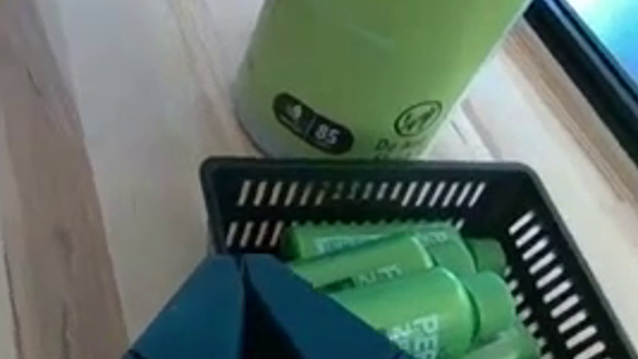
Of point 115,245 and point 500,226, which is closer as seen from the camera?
point 115,245

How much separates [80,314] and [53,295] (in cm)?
1.3

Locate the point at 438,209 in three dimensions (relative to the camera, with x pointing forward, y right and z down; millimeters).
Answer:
(355, 50, 13)

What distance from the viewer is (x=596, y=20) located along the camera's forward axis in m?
2.348

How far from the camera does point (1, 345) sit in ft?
0.911

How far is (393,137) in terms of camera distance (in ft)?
1.170

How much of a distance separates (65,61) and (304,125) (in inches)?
5.05

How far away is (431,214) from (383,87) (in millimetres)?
62

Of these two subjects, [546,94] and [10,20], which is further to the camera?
[546,94]

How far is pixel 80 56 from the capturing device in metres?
0.386

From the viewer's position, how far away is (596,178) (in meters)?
0.469

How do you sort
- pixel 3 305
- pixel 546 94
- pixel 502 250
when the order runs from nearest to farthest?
pixel 3 305
pixel 502 250
pixel 546 94

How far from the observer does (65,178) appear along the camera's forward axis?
13.23 inches

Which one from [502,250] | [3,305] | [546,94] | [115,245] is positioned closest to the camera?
[3,305]

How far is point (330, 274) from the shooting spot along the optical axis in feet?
0.961

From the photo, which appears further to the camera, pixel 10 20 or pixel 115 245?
pixel 10 20

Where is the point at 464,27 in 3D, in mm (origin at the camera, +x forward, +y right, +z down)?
(314, 55, -59)

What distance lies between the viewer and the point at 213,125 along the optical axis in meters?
0.390

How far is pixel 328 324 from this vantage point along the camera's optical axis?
83mm

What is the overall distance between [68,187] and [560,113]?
0.304 m

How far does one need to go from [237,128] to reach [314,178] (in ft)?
0.284

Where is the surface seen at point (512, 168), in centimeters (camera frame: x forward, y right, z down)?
(35.3, 8.0, -0.5)

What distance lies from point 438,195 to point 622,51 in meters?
2.108
